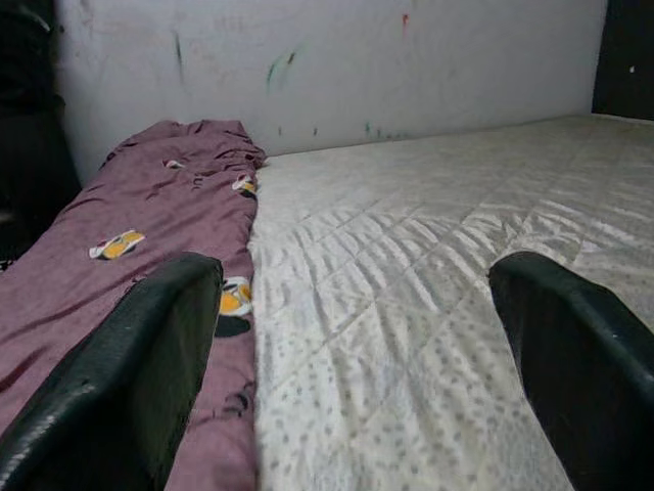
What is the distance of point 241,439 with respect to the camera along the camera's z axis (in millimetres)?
315

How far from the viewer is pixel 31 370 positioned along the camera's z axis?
1.429 feet

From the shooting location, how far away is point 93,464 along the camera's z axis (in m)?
0.054

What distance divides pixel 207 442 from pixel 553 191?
76.9cm

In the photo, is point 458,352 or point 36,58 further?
point 36,58

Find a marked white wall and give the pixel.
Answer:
(327, 72)

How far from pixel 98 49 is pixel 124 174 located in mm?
443

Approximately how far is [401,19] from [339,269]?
1.052 metres

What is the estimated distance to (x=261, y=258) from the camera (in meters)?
0.675

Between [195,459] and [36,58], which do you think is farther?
[36,58]

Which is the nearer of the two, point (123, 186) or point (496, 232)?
point (496, 232)

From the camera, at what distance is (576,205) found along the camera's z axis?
0.739 metres

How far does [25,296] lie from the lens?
0.605 m

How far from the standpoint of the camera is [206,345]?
94 mm

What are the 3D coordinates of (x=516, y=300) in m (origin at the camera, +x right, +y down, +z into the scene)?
(0.042, 0.013, 0.092)

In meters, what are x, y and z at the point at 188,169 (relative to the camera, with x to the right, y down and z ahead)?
(-0.365, -0.186, 1.085)

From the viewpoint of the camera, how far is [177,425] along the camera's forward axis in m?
0.076

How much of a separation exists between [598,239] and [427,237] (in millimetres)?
243
